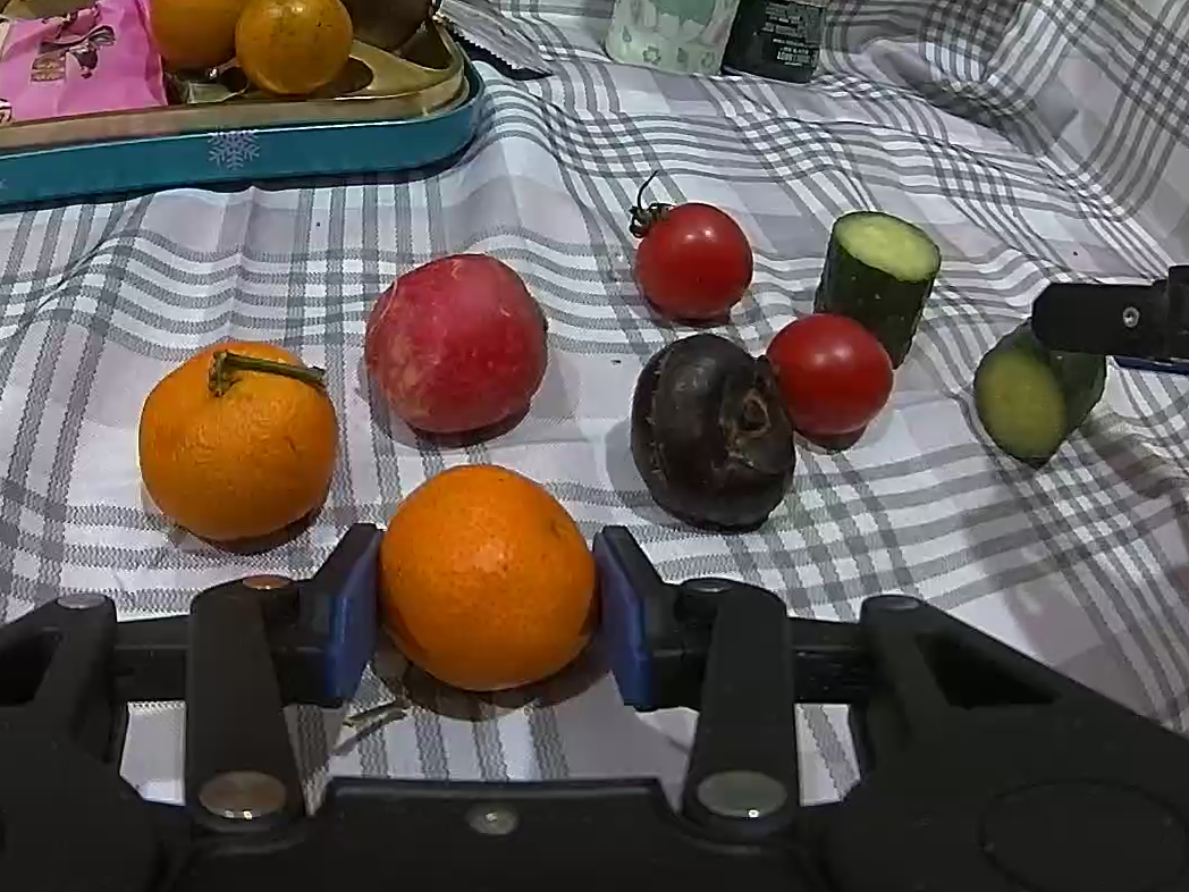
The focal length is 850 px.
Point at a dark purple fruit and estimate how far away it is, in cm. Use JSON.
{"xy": [711, 429], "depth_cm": 18.3}
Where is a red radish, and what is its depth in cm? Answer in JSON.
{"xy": [453, 352], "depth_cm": 18.8}
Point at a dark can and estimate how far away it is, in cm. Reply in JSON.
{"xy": [774, 40], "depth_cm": 42.0}
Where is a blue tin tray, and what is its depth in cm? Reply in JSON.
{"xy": [93, 158], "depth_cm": 25.0}
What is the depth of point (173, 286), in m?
0.23
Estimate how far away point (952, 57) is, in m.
0.45
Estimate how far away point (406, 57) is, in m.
0.32
